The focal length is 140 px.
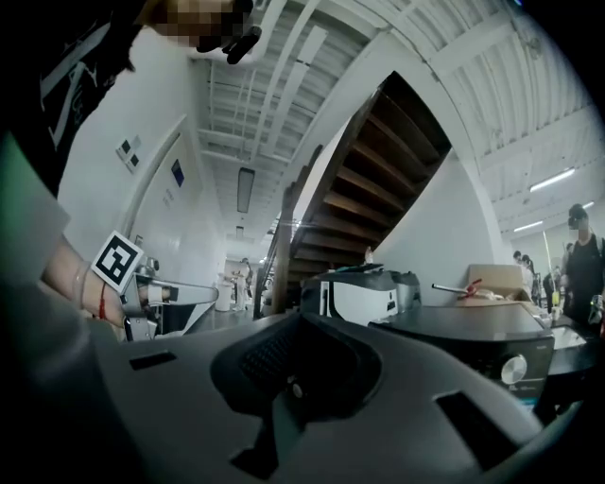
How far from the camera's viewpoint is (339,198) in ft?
4.759

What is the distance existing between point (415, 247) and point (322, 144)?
1.666 metres

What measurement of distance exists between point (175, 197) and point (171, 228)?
1.025ft

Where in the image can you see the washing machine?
(473,337)

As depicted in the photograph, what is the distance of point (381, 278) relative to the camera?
0.818 m

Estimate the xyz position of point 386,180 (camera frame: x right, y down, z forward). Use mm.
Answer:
(932, -714, 1403)

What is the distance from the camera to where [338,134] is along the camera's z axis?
117.4 cm

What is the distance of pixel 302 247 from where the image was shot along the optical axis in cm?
188.9

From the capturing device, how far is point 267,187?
8.118 ft

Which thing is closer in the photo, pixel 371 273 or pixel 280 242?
pixel 371 273

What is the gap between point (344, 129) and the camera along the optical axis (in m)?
1.081

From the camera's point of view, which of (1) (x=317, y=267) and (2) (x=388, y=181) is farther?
(1) (x=317, y=267)

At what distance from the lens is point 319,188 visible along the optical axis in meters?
1.378

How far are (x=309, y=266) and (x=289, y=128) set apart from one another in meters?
1.816

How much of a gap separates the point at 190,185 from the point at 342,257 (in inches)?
89.27

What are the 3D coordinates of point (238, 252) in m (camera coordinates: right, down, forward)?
(-2.092, 0.308, 4.376)

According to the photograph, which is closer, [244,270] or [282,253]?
[282,253]

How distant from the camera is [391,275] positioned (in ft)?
4.257
